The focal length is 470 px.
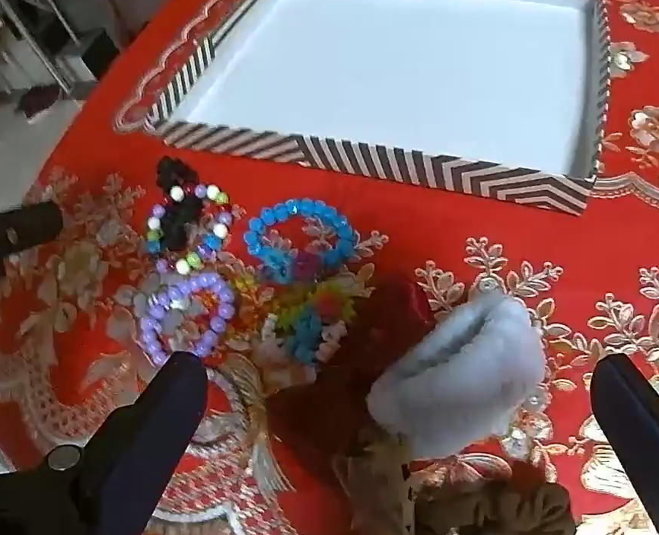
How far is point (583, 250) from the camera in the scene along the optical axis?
240mm

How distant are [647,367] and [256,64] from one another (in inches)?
15.20

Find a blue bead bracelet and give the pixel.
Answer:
(296, 230)

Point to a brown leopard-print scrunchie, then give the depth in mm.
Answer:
(486, 523), 179 mm

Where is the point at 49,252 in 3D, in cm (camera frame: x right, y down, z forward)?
(-25.1, -0.8, 36.6)

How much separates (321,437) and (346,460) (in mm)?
38

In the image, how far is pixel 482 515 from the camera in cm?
18.3

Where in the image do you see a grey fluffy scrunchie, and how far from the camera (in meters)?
(463, 371), 0.184 meters

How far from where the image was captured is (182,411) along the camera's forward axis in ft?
0.339

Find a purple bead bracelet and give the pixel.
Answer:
(186, 310)

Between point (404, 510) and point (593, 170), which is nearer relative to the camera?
point (404, 510)

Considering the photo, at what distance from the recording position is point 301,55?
1.254 feet

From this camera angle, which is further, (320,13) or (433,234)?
(320,13)

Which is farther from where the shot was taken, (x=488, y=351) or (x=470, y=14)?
(x=470, y=14)

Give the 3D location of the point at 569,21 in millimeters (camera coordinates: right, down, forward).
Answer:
(200, -208, 320)

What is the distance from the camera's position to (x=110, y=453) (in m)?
0.079

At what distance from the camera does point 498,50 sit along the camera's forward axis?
325mm

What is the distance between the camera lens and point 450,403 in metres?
0.188

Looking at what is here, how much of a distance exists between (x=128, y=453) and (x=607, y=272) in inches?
9.69

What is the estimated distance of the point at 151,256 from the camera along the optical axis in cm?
32.6

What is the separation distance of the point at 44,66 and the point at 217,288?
2.493 metres

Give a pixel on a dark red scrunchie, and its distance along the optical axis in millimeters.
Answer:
[387,318], 227 millimeters
